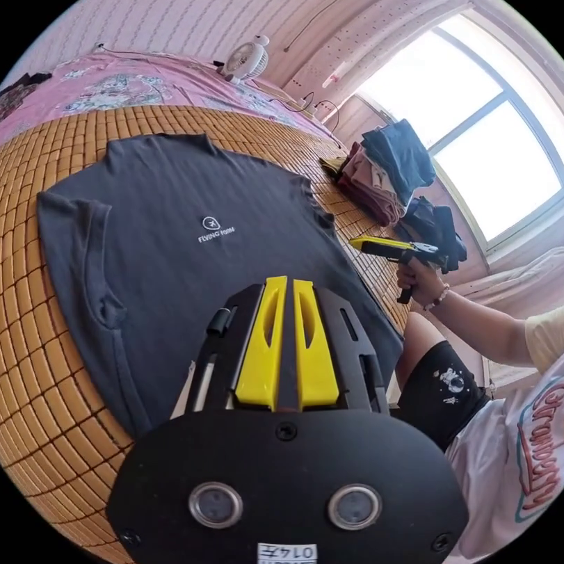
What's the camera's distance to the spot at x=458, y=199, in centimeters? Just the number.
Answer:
107.5
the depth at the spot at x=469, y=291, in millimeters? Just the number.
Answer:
1048
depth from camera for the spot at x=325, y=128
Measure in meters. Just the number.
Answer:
0.943
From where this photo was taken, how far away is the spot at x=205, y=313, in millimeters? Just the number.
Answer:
189
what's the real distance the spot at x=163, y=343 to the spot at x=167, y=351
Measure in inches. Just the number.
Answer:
0.3
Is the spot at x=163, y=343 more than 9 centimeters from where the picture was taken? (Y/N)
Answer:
Y
